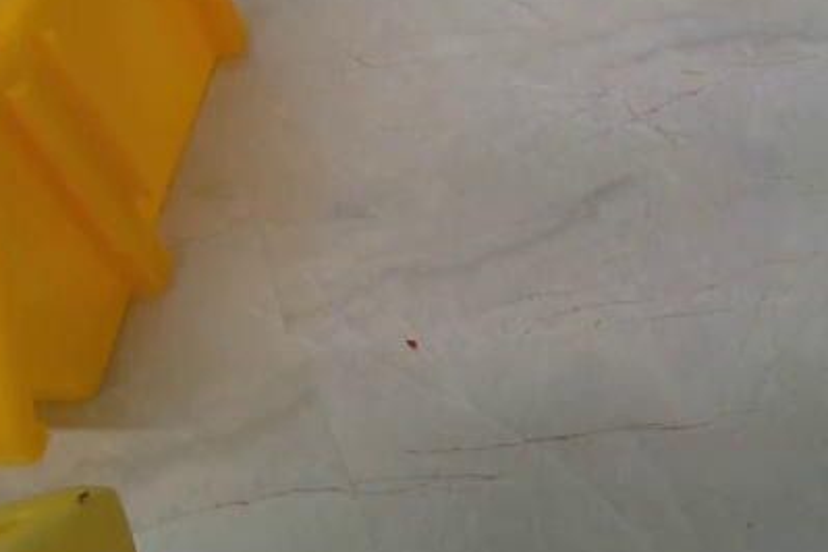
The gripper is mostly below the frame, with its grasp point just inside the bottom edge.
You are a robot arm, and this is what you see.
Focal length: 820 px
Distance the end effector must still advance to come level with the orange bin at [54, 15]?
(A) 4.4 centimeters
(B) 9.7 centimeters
(B)
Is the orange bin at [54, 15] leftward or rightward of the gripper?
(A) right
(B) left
(B)
